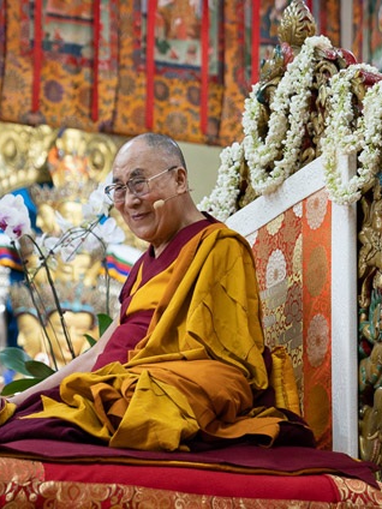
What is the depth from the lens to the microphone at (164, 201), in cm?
312.9
